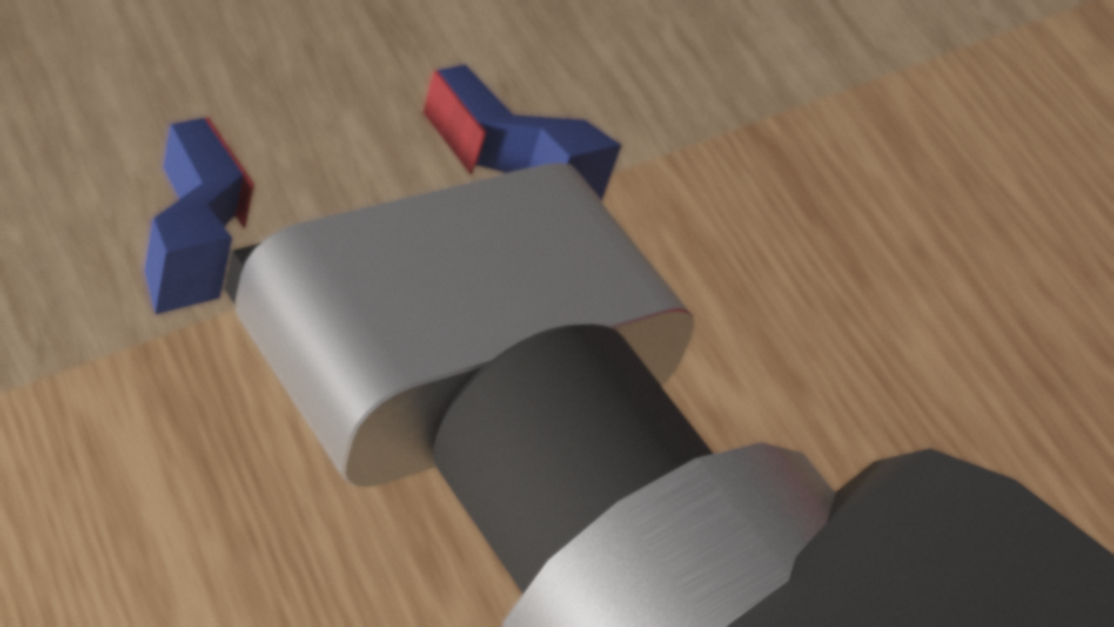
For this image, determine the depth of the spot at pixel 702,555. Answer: 441 mm
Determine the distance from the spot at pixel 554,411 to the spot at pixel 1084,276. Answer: 571 mm
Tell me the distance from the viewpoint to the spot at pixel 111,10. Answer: 2429 mm
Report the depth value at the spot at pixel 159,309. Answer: 516 mm
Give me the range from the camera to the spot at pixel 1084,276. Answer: 997 mm
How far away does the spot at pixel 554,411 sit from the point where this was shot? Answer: 479 mm
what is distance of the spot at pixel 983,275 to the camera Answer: 1002 mm
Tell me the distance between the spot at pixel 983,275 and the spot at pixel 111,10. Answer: 1614 mm
